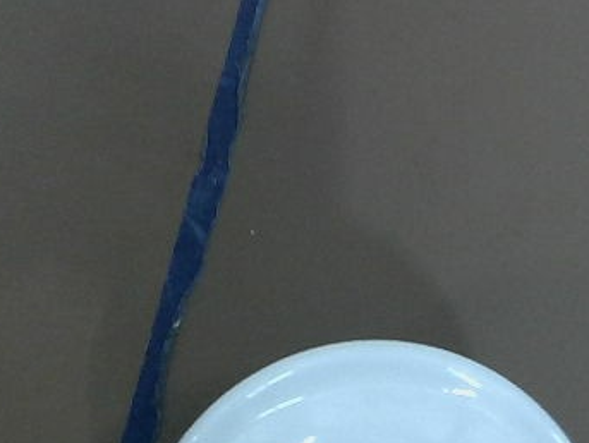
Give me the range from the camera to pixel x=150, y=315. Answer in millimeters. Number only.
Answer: 237
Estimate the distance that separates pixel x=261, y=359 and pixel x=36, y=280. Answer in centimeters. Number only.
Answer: 7.0
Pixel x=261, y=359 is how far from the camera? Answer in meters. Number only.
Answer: 0.233
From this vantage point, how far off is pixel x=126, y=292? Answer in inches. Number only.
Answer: 9.3
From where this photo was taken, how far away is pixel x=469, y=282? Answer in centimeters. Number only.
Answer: 22.8
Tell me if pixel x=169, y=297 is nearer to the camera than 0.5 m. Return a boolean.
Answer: True
